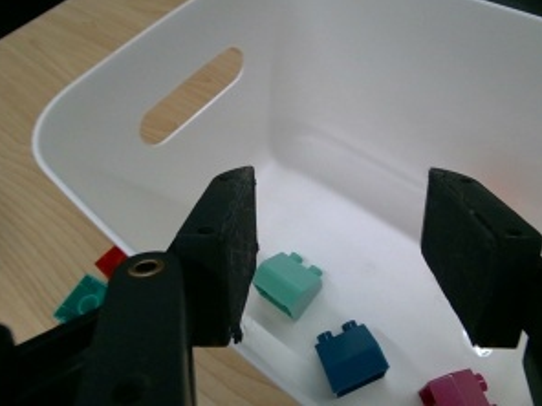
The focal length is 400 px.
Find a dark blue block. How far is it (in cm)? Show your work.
Location: (350, 355)
Endpoints: (324, 368), (377, 343)
Span in pixels = √((377 - 324)² + (368 - 343)²) = 59 px
Real span ≈ 3.2 cm
Depth = focal length · real span / span in pixels = 400 · 3.2 / 59 = 21.7 cm
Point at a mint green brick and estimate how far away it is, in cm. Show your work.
Location: (286, 282)
Endpoints: (262, 261), (312, 299)
Span in pixels = √((312 - 262)² + (299 - 261)²) = 63 px
Real span ≈ 3.9 cm
Depth = focal length · real span / span in pixels = 400 · 3.9 / 63 = 24.8 cm
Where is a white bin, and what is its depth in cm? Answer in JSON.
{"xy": [405, 79], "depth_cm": 24.3}
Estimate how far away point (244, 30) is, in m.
0.241
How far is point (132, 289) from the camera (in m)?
0.063
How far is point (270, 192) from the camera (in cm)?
31.0
